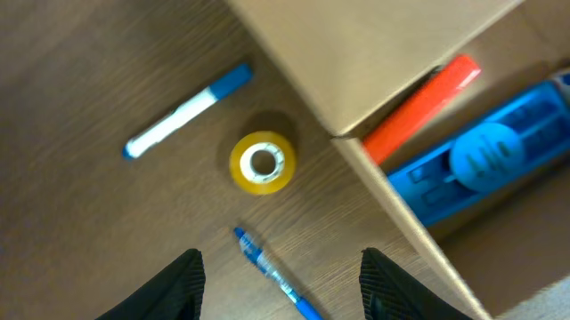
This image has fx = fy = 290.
Sweeping a ruler's edge top-to-bottom across the picture, which object does it meet first, the yellow tape roll or the blue cap seen at (240, 75)?

the blue cap

Compared with the blue cap seen at (240, 75), does the yellow tape roll have more room between it and the photo's top edge?

yes

